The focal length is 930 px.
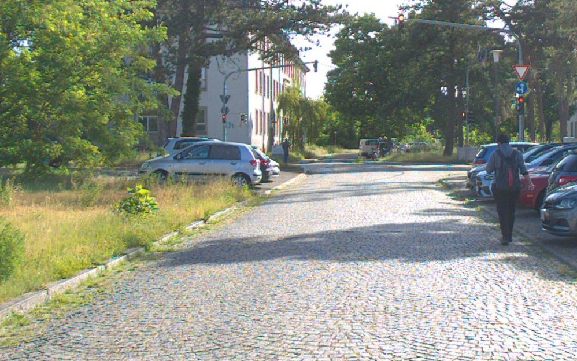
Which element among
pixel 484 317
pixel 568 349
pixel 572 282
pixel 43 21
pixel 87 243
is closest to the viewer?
pixel 568 349

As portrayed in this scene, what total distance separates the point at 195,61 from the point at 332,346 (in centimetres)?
3808

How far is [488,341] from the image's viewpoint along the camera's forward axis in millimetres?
7219

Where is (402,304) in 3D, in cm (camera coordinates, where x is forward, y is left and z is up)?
(877, -107, -111)

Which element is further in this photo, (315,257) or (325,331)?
(315,257)

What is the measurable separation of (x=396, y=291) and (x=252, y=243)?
18.1ft

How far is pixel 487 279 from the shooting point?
10353 mm

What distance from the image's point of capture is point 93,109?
89.6 feet

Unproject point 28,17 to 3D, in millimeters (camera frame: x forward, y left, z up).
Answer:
(27802, 7471, 4513)

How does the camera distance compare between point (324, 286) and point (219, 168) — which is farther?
point (219, 168)

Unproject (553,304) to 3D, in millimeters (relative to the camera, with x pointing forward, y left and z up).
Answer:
(8878, -2556, -1143)

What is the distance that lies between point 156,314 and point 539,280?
438 centimetres

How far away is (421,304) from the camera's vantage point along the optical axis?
8.78 metres

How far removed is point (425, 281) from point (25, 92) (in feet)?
61.9

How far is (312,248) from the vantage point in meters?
13.5

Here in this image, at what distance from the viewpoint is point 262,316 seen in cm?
833

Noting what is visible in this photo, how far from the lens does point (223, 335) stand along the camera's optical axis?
24.8ft

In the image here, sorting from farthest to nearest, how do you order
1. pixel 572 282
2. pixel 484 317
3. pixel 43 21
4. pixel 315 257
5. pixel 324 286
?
pixel 43 21
pixel 315 257
pixel 572 282
pixel 324 286
pixel 484 317

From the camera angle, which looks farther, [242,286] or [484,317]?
[242,286]

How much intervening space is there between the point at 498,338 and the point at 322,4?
4341 centimetres

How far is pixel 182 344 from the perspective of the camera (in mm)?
7408

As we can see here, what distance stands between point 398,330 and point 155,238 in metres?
7.99

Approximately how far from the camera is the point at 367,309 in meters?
8.59
